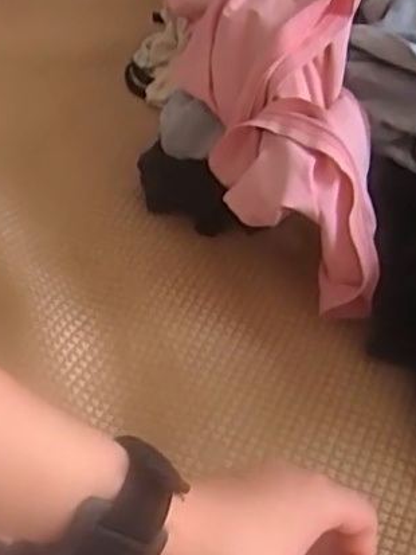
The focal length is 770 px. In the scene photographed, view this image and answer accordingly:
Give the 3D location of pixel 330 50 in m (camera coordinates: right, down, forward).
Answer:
(0.078, -0.144, 0.485)

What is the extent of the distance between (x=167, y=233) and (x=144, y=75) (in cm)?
19.9

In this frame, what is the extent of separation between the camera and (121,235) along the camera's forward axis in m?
0.562

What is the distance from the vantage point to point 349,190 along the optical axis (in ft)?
1.412

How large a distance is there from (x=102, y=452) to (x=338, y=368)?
8.48 inches

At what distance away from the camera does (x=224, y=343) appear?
1.597ft

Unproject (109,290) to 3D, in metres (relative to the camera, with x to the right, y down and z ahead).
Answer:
(-0.066, 0.008, 0.516)

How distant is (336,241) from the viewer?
1.471ft

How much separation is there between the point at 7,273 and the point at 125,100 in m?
0.249

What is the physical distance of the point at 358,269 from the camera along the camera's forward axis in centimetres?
45.5

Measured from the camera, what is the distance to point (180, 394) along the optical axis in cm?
44.8

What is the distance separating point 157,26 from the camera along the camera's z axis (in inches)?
28.72

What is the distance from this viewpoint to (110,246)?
0.552 meters

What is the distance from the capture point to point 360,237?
449 mm

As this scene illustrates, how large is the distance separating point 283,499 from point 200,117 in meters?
0.283

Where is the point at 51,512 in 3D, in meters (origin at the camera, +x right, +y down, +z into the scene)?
(-0.056, 0.083, 0.279)
